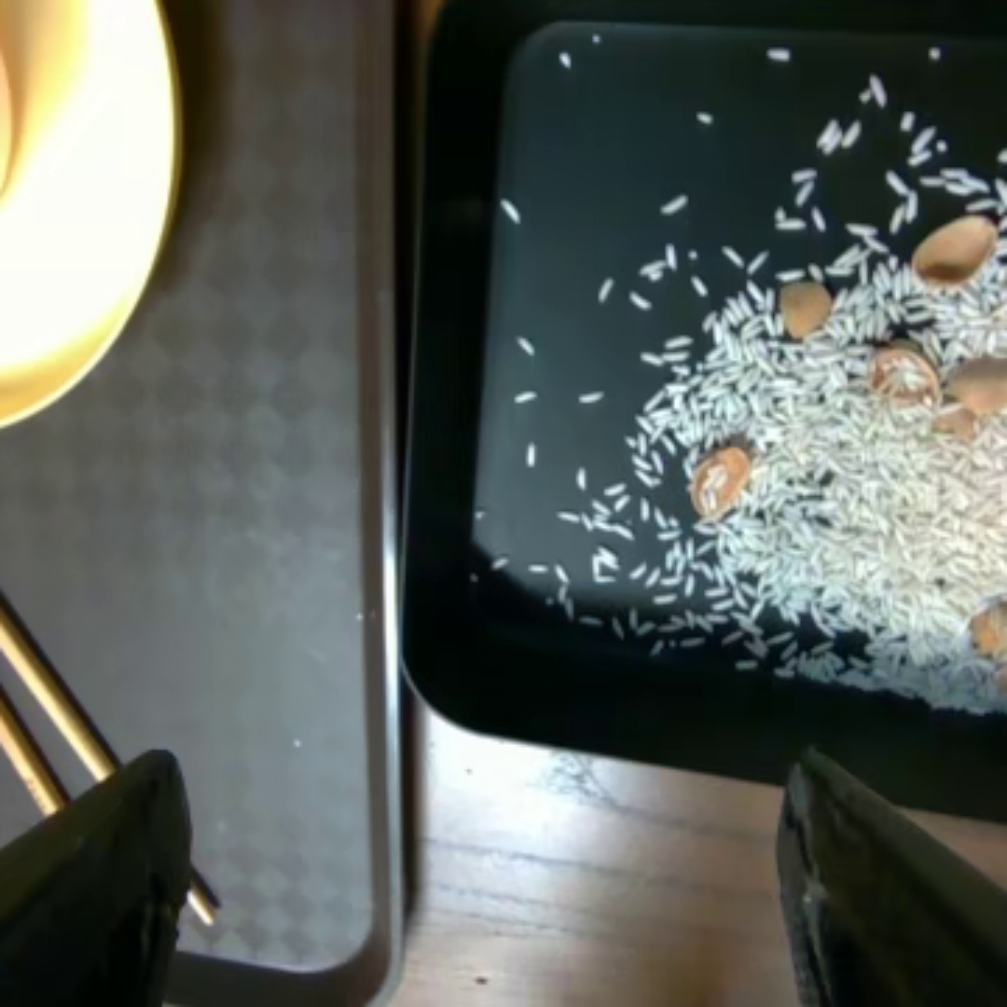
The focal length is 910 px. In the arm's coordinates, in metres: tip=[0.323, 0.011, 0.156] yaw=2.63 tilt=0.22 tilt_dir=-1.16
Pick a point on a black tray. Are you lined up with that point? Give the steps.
Black tray: at (532, 681)
Going straight down, the gripper lands at: (582, 455)
Error right in the image ≈ -0.010 m
Error up in the image ≈ -0.064 m
Image right, in the arm's axes = (cos(yaw), sin(yaw)) = (cos(2.63), sin(2.63)) = (-0.872, 0.490)
Image up, in the arm's axes = (-sin(yaw), cos(yaw)) = (-0.490, -0.872)
Move = error right * image right + error up * image up = -0.010 * (-0.872, 0.490) + (-0.064) * (-0.490, -0.872) = (0.040, 0.051) m
Goal = tip + move = (0.323, 0.011) + (0.040, 0.051) = (0.363, 0.062) m
Distance to move = sqrt(0.040^2 + 0.051^2) = 0.065 m
Lined up (within 0.02 m)? 0.065 >= 0.02, so no
